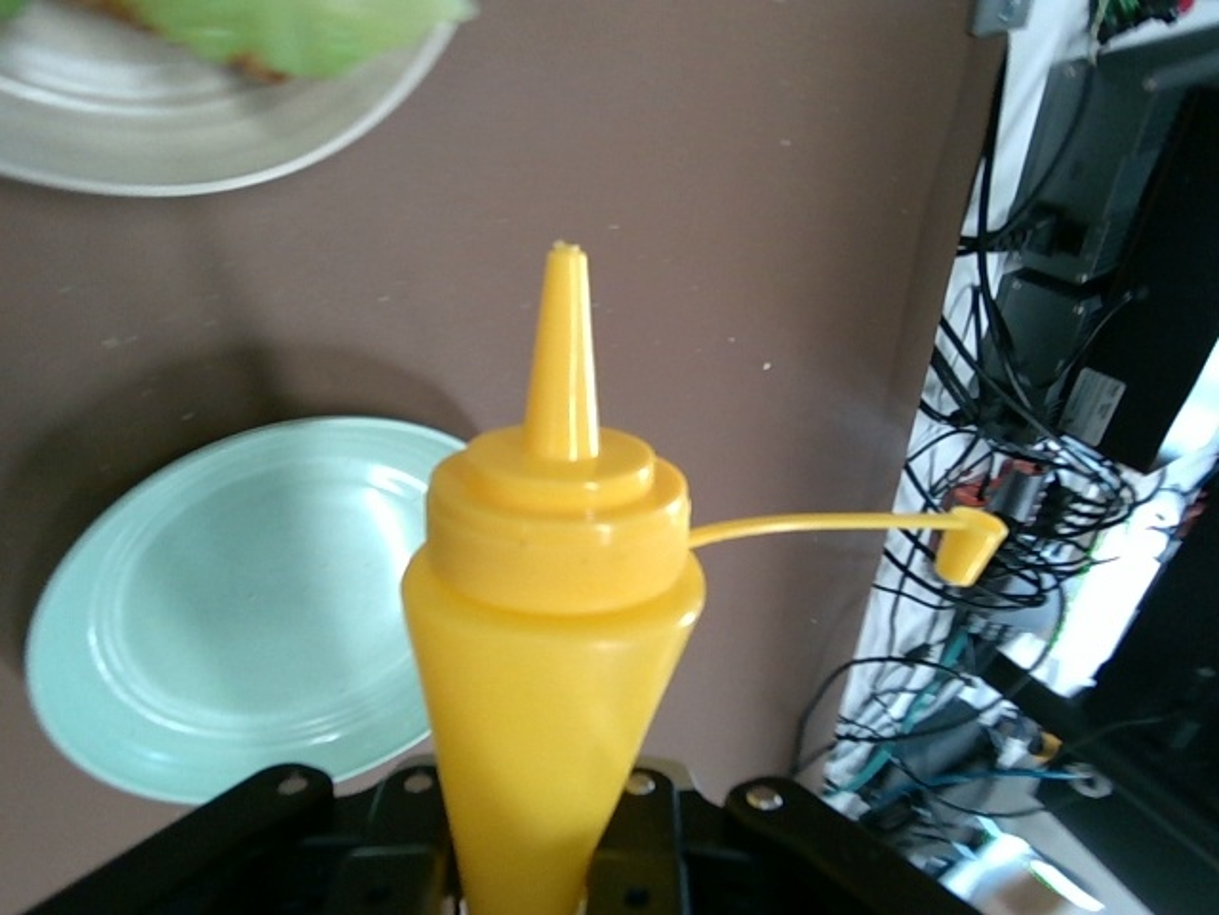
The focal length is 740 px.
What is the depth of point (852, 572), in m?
0.59
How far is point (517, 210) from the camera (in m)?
0.29
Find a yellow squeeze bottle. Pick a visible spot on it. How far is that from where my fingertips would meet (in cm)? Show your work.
Where the fingertips would meet: pixel (565, 729), depth ≈ 16.4 cm
Yellow squeeze bottle: pixel (553, 586), depth ≈ 8.8 cm
Forward = object depth − fingertip depth = 8.8 − 16.4 = -7.6 cm
Right of the fingertips ≈ 0.4 cm
Down from the fingertips ≈ -4.5 cm
Straight-line distance = √(forward² + right² + down²) = √((-7.6)² + 0.4² + (-4.5)²) = 8.8 cm
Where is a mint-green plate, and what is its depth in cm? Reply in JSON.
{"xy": [218, 633], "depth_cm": 30.5}
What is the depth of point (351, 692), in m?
0.36
